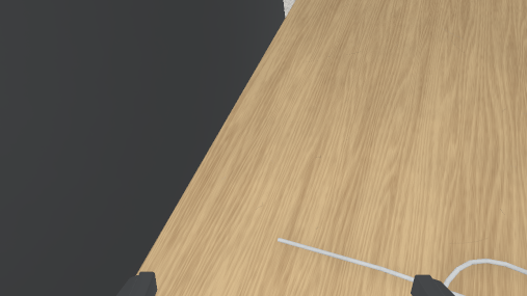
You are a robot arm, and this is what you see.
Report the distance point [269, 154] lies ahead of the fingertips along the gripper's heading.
19.8 centimeters

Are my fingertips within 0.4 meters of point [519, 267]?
yes

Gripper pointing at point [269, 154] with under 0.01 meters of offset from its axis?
no

